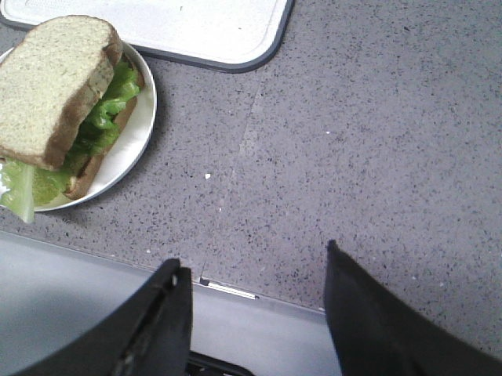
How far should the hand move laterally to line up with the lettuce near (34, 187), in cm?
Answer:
left 16.8 cm
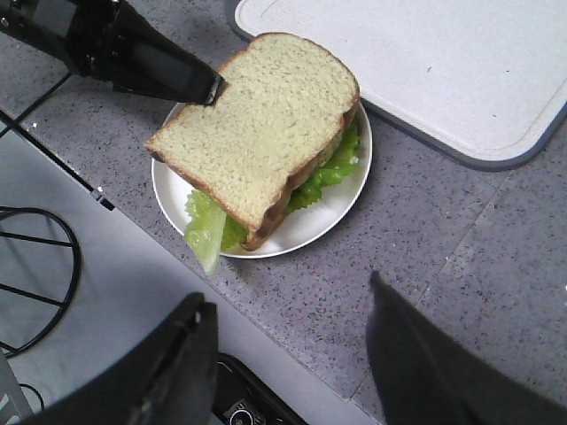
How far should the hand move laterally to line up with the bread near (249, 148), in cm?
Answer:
left 2.6 cm
